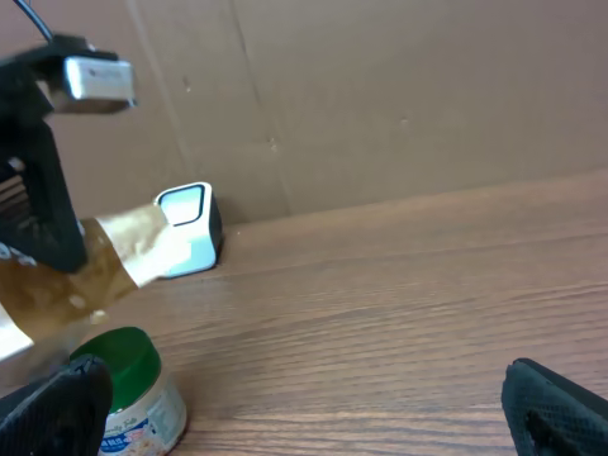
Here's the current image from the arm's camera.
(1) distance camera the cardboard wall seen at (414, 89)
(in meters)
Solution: 0.54 m
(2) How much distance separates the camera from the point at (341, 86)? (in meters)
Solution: 0.55 m
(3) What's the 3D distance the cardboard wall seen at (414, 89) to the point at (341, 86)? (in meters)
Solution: 0.10 m
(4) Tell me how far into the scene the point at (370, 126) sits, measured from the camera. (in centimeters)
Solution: 57 cm
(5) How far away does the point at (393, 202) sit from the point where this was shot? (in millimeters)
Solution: 607 mm
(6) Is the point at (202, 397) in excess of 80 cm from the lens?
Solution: no
